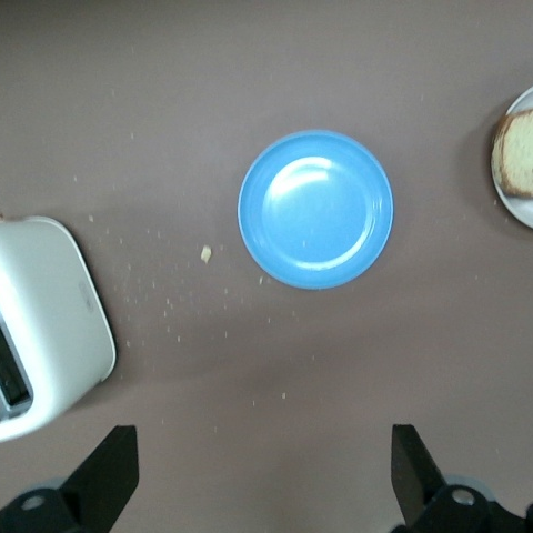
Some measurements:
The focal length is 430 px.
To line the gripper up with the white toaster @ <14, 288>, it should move 26.5 cm left and 2.3 cm up.
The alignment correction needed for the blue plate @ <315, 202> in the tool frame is 3.9 cm right and 11.6 cm up.
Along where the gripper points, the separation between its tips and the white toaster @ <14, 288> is 25.9 cm.
